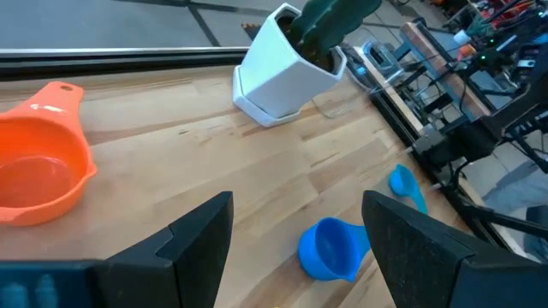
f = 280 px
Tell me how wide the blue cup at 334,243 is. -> Width-wise, the blue cup at 334,243 comes in at 8.2cm.
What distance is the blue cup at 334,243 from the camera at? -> The blue cup at 334,243 sits 39.0cm from the camera.
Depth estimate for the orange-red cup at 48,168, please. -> Along the camera's viewing axis, the orange-red cup at 48,168 is 26.4cm out.
